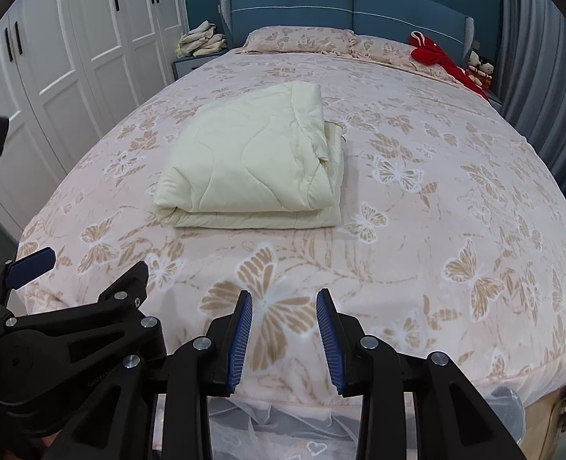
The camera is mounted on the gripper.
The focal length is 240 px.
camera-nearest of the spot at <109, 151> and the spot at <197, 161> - The spot at <197, 161>.
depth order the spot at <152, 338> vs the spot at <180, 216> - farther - The spot at <180, 216>.
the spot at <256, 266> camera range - 12 inches.
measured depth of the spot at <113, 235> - 13 inches.
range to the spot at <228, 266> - 12 inches.
